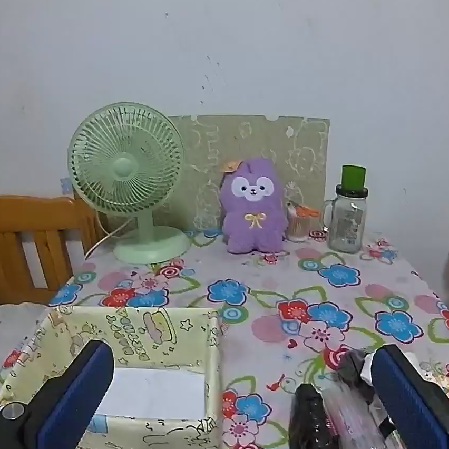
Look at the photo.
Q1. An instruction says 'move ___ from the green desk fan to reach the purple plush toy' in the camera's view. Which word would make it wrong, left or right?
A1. Left.

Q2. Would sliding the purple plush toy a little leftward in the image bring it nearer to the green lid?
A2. No.

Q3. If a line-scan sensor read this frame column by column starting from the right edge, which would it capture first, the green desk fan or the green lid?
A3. The green lid.

